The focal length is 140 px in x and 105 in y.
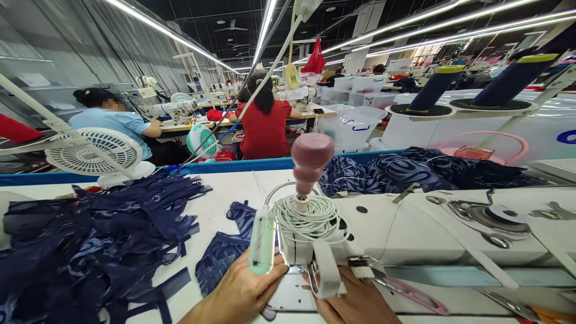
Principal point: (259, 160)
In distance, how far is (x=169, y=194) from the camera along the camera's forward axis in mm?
440

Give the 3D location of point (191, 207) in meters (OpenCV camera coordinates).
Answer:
(-0.204, 0.187, 0.426)

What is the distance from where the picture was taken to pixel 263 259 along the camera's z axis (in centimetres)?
14.8

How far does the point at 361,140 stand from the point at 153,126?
1.913m

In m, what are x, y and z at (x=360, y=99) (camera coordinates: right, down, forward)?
(2.031, -1.658, 2.838)

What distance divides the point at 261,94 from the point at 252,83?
0.398 feet

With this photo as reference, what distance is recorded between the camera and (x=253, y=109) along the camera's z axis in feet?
3.028

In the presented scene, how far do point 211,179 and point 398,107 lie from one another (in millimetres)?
630

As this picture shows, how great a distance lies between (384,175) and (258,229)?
38.4 centimetres

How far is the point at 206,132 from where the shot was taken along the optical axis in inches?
45.59

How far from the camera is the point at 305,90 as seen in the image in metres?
1.211

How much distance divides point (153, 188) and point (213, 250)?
0.327 meters

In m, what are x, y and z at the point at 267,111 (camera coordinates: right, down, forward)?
(0.057, -0.412, 0.890)

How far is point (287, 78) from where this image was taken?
0.294 metres

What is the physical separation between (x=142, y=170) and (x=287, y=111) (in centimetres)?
90.6

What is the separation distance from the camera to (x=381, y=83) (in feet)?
8.517

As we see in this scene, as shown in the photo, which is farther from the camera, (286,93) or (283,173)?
(286,93)

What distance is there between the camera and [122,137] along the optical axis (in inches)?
19.94

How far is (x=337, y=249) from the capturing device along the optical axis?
0.451ft
